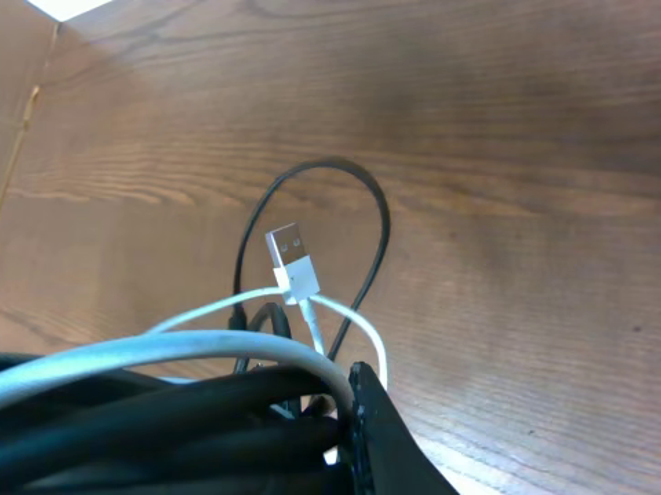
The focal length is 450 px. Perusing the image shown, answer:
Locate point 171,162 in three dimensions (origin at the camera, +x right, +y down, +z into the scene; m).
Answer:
(-0.193, -0.103, 0.530)

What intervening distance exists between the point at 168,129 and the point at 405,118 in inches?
12.57

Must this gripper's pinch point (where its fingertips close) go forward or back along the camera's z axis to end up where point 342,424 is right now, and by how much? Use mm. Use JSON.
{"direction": "back", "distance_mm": 20}

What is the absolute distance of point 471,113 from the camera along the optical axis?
1.136 ft

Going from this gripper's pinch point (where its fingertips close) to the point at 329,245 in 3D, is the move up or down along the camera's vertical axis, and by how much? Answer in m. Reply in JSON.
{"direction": "up", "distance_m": 0.036}

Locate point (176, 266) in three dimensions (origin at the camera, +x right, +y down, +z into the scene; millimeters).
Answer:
(-168, 20, 480)

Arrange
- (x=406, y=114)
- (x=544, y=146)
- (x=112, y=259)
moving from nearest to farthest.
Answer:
(x=544, y=146)
(x=406, y=114)
(x=112, y=259)

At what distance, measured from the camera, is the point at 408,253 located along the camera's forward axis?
34.6cm

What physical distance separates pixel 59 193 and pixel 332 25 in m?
0.488

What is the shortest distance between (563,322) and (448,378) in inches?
3.22

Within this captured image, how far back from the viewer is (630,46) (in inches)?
11.84

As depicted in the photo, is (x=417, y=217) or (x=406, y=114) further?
(x=406, y=114)

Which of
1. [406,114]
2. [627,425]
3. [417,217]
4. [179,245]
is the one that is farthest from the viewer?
[179,245]

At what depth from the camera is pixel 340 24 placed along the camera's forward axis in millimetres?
440

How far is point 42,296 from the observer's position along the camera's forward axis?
2.018 feet

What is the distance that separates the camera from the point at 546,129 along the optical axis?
31.5 cm

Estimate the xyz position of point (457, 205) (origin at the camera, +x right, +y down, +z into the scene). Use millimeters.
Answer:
(93, -31, 335)

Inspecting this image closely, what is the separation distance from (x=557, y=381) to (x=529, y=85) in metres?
0.205

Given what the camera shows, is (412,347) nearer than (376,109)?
Yes

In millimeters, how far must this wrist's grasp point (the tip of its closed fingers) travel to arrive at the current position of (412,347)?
245

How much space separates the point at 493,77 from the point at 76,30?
768 millimetres

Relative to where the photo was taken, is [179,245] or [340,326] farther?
[179,245]

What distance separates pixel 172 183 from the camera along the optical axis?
0.519 metres

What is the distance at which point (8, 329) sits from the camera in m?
0.642

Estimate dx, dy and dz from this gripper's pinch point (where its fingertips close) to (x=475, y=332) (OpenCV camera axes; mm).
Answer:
(103, 23, 213)

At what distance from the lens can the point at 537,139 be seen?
0.317m

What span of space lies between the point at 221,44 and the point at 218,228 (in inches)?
9.51
